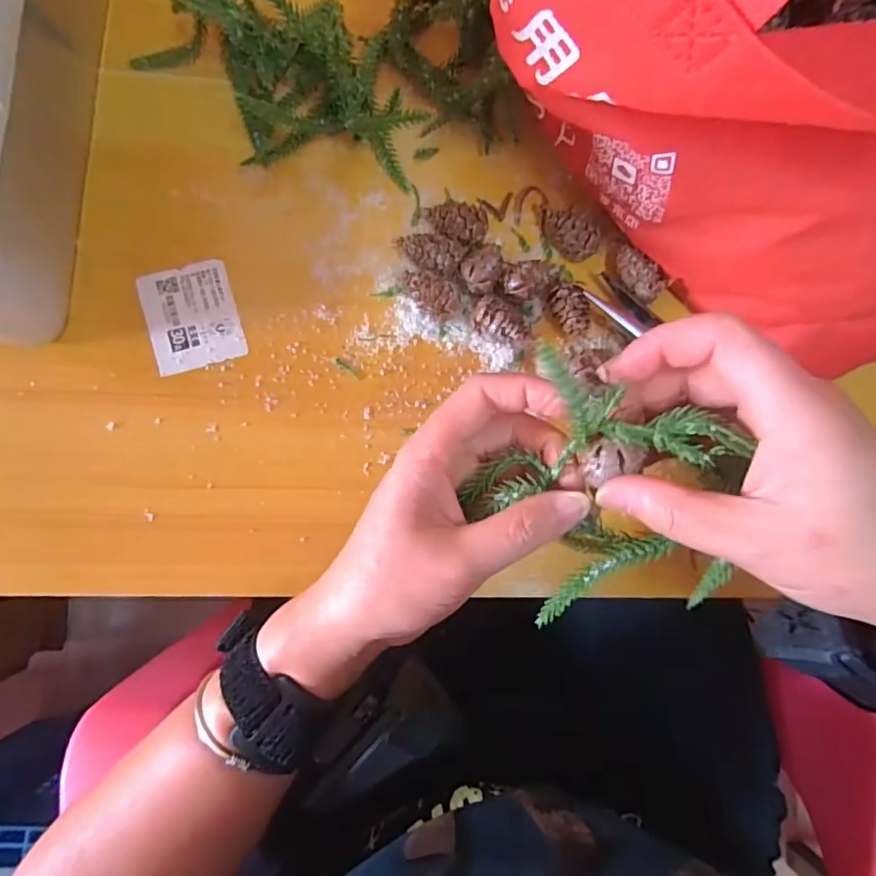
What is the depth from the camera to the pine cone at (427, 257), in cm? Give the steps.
Edges: (396, 242), (462, 261)
Physical size parallel to the image plane: about 3.9 cm
Size in the image = sqrt((462 - 396)^2 + (261 - 242)^2) = 69 px
Focal length: about 550 px
Depth = focal length * physical size / size in the image = 550 * 3.9 / 69 = 31.1 cm
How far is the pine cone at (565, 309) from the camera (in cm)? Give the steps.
Edges: (567, 282), (567, 336)
Physical size parallel to the image plane: about 3.1 cm
Size in the image = 336 - 282 = 54 px
Depth = focal length * physical size / size in the image = 550 * 3.1 / 54 = 31.6 cm
